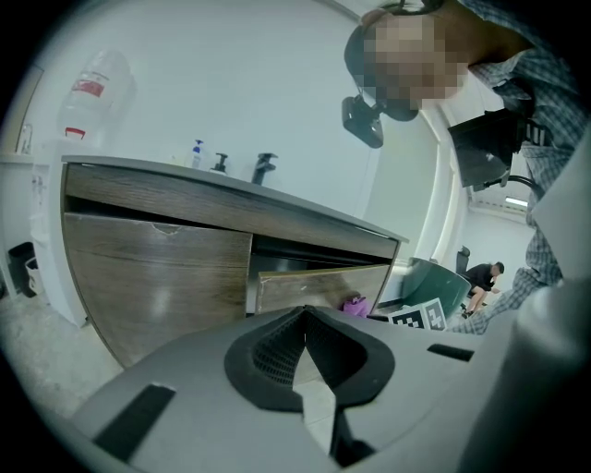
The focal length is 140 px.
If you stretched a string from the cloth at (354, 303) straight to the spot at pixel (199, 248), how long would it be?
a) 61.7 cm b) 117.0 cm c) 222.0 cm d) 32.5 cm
d
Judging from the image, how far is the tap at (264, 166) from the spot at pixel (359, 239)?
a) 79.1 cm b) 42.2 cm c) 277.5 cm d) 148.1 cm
b
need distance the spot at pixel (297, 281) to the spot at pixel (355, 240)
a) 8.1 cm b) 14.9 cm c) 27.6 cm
b
